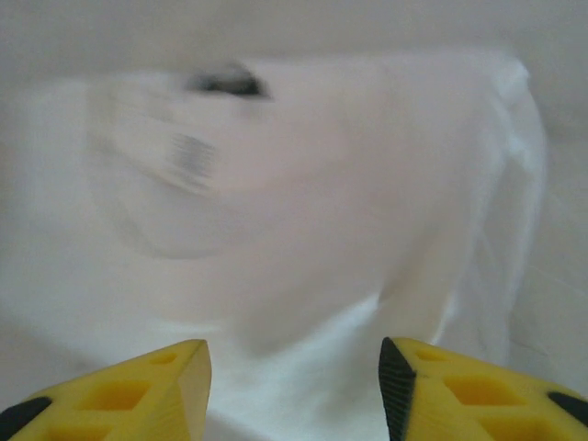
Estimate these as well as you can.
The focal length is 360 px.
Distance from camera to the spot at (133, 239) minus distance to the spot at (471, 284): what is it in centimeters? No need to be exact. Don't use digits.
nine centimetres
